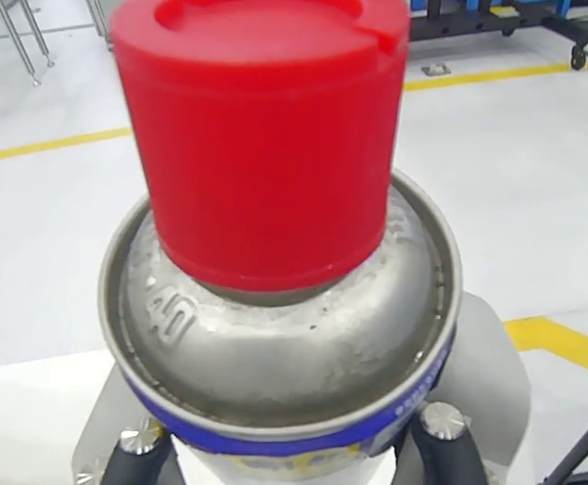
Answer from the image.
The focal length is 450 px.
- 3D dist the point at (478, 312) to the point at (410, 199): 35 millimetres.
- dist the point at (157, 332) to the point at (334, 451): 34 millimetres.
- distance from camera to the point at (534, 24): 2374 millimetres.
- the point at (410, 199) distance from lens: 87 millimetres.
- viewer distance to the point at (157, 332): 68 millimetres.
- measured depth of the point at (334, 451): 68 millimetres.
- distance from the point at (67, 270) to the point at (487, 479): 1650 millimetres.
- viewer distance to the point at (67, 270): 1509 millimetres.
